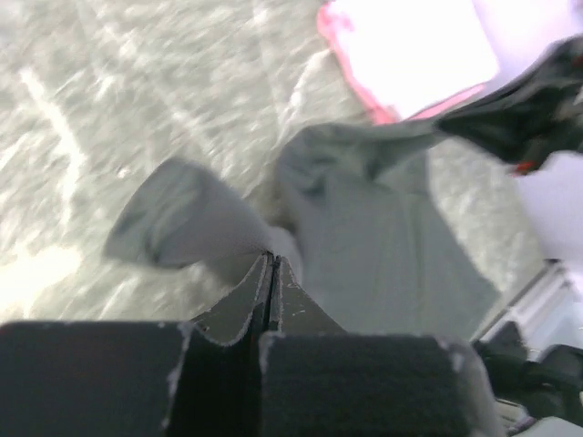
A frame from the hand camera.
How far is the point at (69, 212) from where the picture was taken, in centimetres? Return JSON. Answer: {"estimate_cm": 33.3}
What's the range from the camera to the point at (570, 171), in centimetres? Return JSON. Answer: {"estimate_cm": 59.4}
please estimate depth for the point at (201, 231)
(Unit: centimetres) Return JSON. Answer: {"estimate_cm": 37.2}
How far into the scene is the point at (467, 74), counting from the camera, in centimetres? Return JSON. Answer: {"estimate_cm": 56.4}
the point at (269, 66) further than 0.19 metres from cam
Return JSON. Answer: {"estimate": true}
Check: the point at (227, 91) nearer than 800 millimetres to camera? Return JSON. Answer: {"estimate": true}
